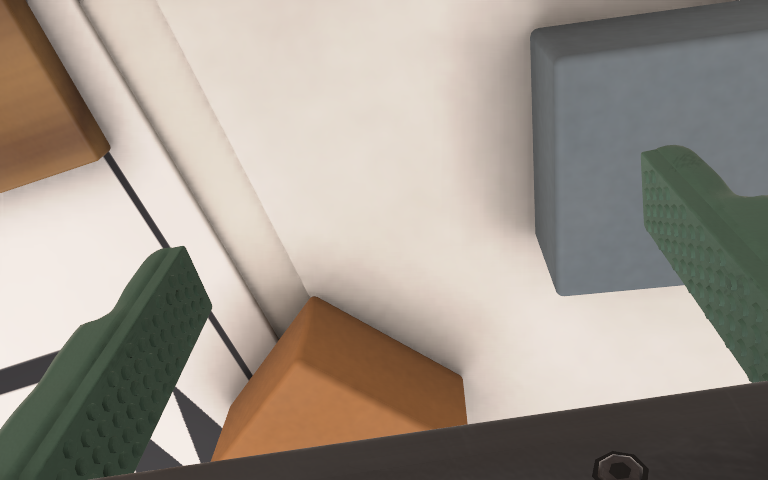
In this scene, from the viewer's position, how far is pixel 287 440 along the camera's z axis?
0.894 ft

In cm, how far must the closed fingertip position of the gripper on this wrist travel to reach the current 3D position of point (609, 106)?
8.8

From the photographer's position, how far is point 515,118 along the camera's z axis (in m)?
0.248

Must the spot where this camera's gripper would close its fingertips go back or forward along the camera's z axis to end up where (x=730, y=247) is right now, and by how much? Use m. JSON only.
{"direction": "back", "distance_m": 0.051}

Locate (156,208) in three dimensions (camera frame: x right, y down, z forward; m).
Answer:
(-0.101, -0.014, 0.275)

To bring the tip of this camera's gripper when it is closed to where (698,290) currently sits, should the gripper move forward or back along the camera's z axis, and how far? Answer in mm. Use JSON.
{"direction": "back", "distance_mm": 36}

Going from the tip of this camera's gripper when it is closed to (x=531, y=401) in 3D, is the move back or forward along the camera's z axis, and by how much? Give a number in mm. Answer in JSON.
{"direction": "forward", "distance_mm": 170}

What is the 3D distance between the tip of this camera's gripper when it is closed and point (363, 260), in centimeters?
13.2

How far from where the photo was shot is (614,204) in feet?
0.693

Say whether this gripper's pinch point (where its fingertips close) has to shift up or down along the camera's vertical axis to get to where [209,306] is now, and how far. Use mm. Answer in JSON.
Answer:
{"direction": "down", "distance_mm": 19}

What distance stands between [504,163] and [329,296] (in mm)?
103

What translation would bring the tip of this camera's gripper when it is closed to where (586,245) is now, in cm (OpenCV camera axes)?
(6.6, 0.3, 6.7)

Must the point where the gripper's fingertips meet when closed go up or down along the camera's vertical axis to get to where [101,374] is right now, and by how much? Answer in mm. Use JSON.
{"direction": "down", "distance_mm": 26}

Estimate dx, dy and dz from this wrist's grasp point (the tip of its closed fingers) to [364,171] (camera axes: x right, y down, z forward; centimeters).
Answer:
(-1.4, -2.8, 10.9)

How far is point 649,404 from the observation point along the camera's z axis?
62mm

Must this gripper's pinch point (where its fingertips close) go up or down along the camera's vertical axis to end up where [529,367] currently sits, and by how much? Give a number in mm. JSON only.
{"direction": "down", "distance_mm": 65}

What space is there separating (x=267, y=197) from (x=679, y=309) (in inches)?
7.78

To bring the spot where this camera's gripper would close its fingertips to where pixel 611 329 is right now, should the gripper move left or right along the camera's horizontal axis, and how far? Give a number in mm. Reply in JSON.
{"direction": "right", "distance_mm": 103}

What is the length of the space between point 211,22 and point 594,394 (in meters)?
0.252

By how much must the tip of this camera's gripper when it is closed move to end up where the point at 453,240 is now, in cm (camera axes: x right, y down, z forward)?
(2.5, 0.1, 12.4)
